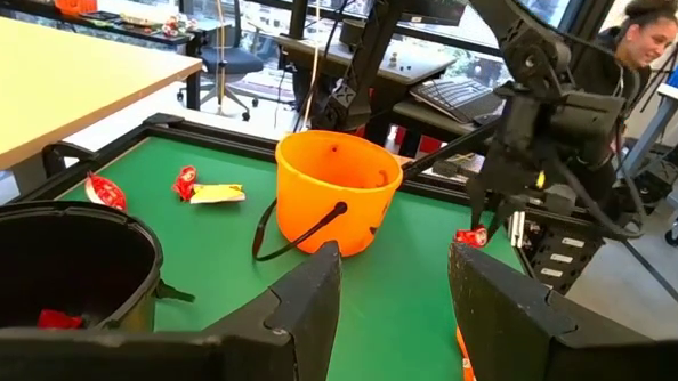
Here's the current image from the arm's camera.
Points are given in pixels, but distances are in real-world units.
* **range point (x=379, y=102) to point (x=169, y=183):** 643 mm
* **closer: point (x=169, y=183) or point (x=2, y=66):** Point (x=169, y=183)
* **point (x=412, y=374) → point (x=621, y=302) length:** 2079 mm
